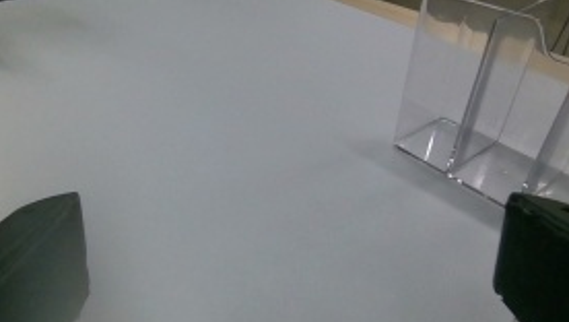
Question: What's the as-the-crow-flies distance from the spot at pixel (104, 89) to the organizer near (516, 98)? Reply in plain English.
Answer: roughly 28.7cm

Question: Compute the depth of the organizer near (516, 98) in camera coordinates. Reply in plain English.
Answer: 22.5cm, roughly.

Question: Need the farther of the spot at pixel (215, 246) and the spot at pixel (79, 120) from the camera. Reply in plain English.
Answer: The spot at pixel (79, 120) is the farther one.

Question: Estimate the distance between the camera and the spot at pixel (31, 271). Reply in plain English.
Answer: Estimated at 6.6cm.

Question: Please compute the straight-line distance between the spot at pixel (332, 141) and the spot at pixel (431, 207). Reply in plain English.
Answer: ~7.9cm

